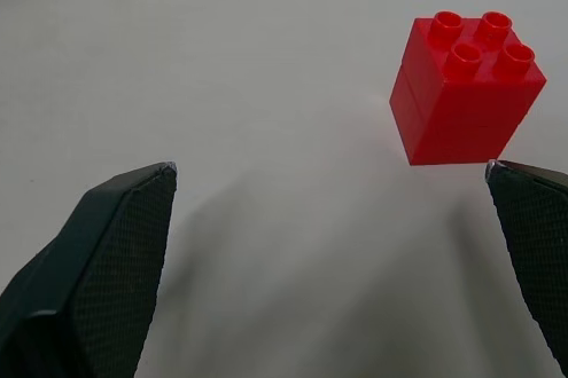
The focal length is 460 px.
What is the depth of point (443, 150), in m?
0.132
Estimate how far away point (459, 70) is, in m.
0.113
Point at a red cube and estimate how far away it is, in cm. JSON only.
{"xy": [466, 88], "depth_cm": 11.3}
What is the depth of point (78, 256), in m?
0.062
